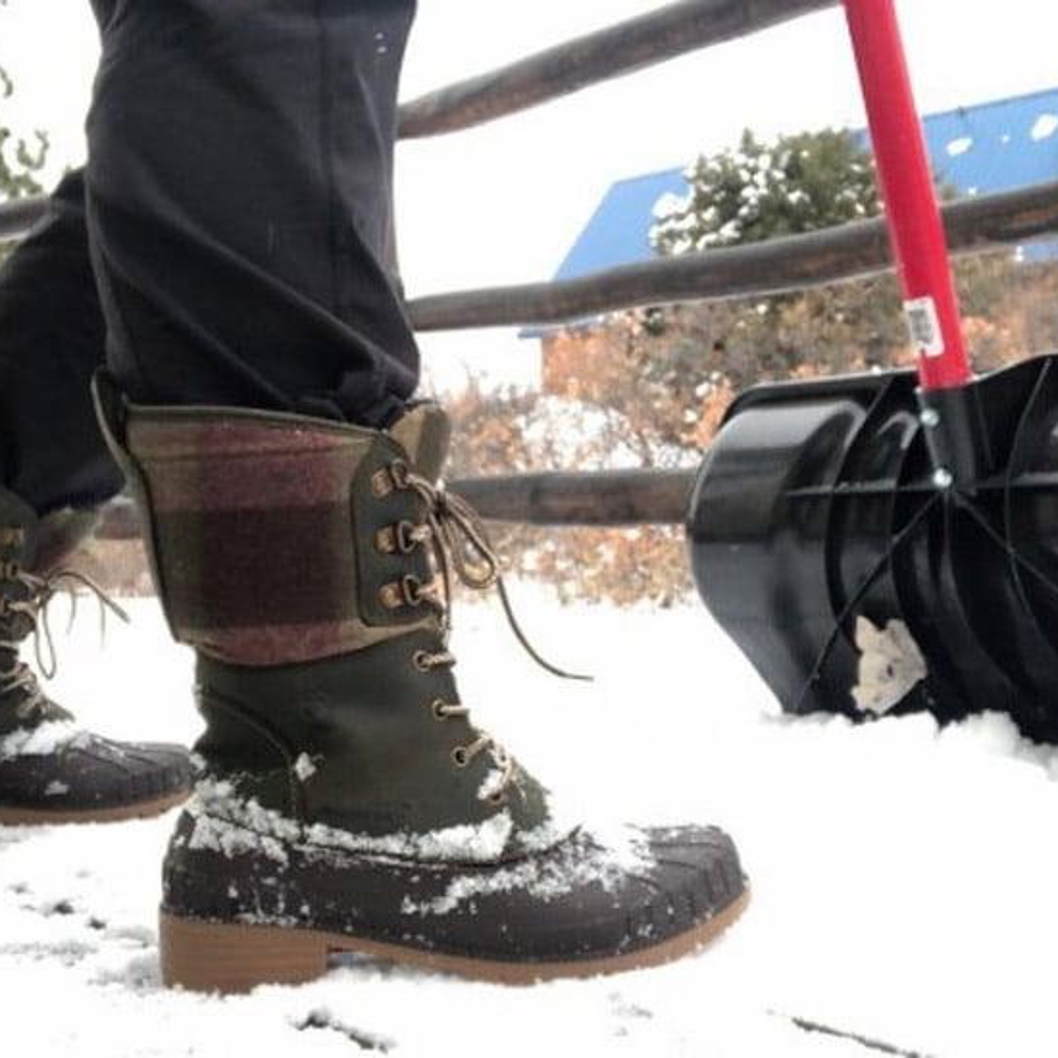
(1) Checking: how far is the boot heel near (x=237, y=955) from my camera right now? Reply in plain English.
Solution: The boot heel near (x=237, y=955) sits 108.7 centimeters from the camera.
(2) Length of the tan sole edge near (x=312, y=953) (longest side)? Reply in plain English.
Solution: The object referred to as the tan sole edge near (x=312, y=953) is roughly 28.6 centimeters long.
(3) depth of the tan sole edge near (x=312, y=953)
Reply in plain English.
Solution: In this image, the depth of the tan sole edge near (x=312, y=953) is roughly 109.4 centimeters.
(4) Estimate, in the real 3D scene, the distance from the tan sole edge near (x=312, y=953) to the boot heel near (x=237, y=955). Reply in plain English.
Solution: The tan sole edge near (x=312, y=953) and the boot heel near (x=237, y=955) sit about 3.7 centimeters from each other.
